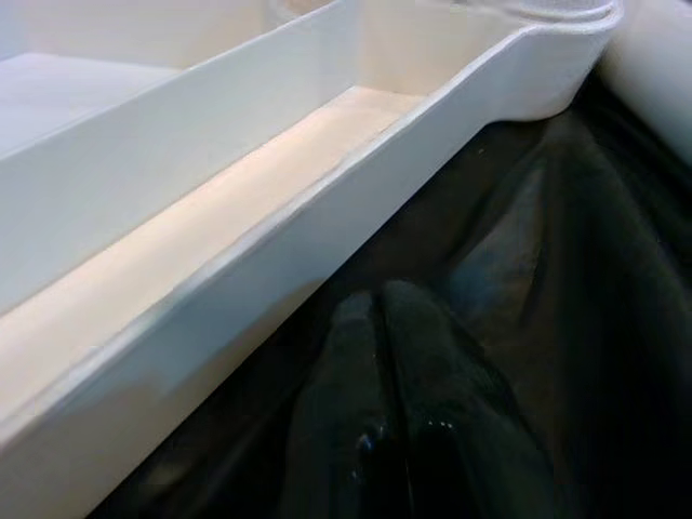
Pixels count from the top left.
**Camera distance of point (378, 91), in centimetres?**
24.1 cm

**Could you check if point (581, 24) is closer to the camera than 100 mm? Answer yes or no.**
no

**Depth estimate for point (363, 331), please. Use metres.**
0.072 m

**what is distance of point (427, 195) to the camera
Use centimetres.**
17.0 cm

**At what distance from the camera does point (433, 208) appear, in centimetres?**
16.5 cm

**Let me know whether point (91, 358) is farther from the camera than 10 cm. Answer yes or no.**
no

